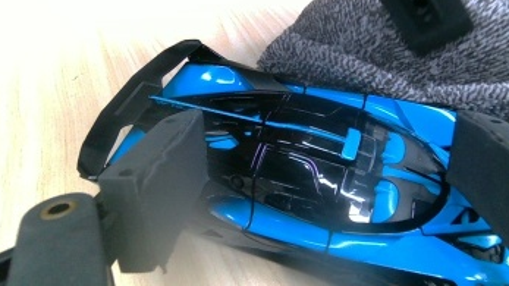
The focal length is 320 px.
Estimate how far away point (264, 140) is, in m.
0.101
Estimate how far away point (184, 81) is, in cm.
12.7
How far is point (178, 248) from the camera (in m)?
0.112
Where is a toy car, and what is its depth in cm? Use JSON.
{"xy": [327, 188], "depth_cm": 9.3}
